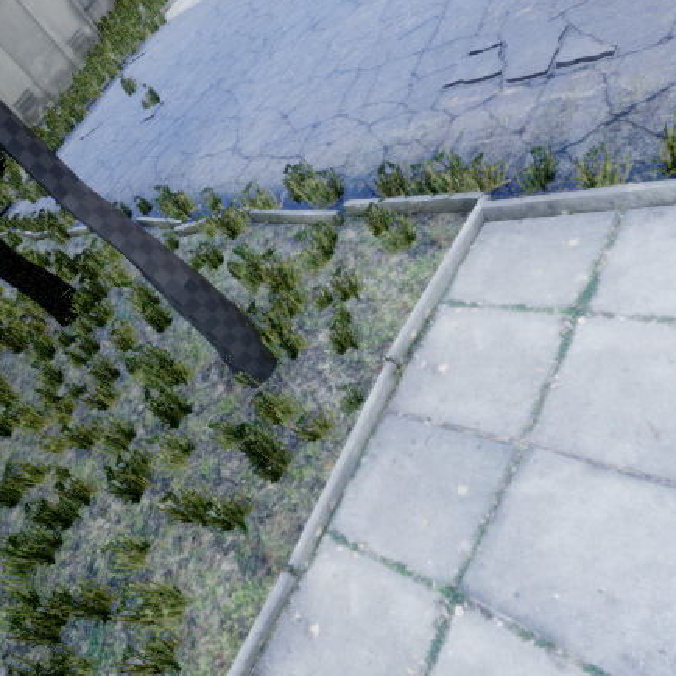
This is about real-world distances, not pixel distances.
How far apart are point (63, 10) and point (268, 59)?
15634 millimetres

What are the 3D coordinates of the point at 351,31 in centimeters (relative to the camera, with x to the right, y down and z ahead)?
(13, -457, 832)

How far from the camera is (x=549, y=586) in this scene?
2557 millimetres

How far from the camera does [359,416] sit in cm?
383

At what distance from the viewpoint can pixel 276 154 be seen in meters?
7.20

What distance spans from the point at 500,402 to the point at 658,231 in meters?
1.52

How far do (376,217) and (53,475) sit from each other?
435cm

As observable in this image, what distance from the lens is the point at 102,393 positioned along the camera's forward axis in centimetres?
546

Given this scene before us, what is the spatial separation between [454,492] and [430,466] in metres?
0.25

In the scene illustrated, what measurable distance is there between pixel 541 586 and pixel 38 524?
4.64m

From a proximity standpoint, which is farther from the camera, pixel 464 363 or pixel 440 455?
pixel 464 363

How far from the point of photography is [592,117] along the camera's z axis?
15.0 ft

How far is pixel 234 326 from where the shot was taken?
164 inches

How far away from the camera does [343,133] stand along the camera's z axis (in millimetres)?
6588

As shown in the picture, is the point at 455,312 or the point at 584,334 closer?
the point at 584,334

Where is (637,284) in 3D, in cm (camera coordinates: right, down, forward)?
(187, -31, 346)

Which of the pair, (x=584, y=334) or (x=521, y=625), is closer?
(x=521, y=625)

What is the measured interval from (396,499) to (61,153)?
51.2 feet

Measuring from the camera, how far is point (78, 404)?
236 inches

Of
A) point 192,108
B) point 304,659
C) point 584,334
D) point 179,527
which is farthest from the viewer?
point 192,108

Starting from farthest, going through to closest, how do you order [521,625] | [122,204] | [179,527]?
[122,204], [179,527], [521,625]

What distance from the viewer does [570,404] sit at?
3155mm

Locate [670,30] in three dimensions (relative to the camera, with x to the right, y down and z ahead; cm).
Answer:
(267, -245, 477)
